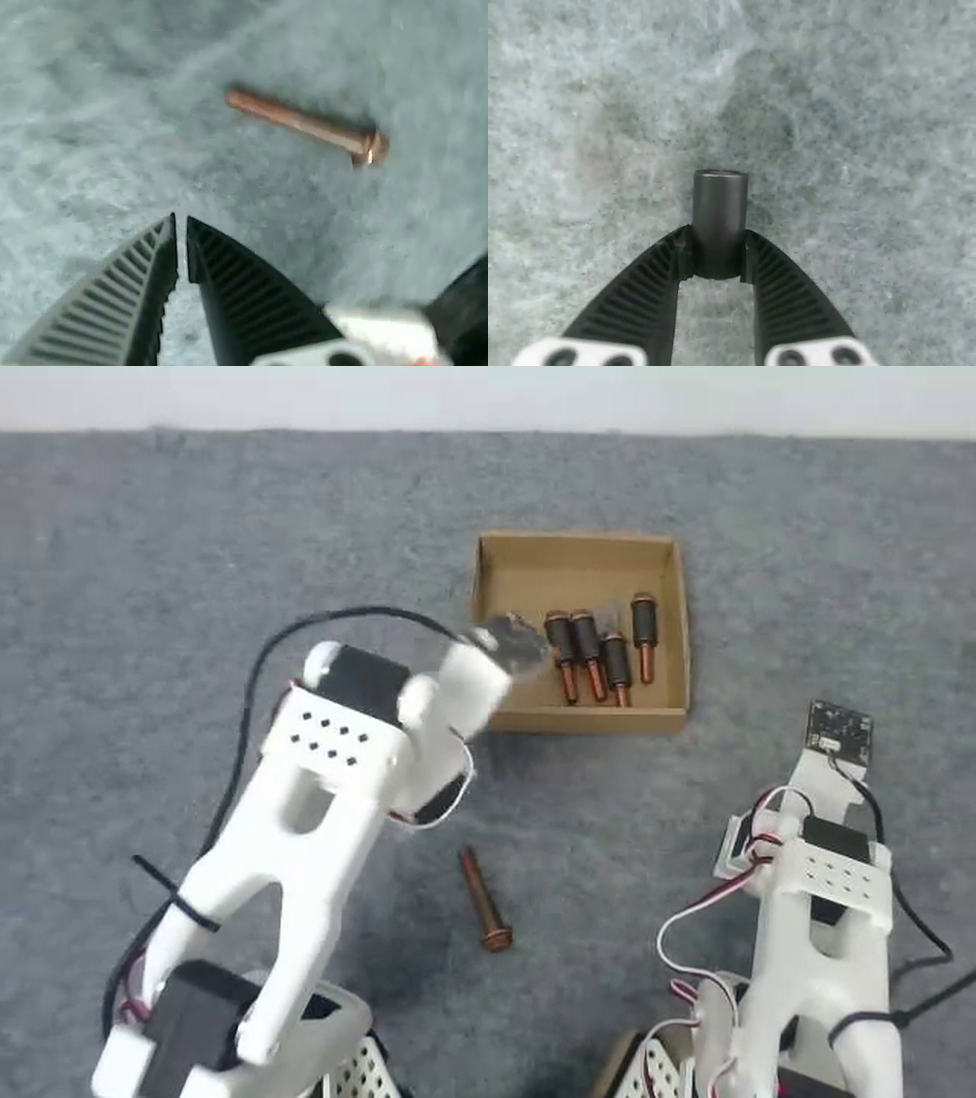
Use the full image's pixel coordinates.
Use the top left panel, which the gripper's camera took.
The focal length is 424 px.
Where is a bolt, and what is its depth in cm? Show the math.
Location: (305, 126)
Edge pixels: (247, 112), (386, 154)
Apparent size = √((386 - 247)² + (154 - 112)²) = 145 px
Physical size ≈ 6.9 cm
Distance from the camera = focal length · physical size / apparent size = 424 · 6.9 / 145 = 20.2 cm
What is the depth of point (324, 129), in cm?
19.7
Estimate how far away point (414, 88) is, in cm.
19.2
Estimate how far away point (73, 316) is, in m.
0.09
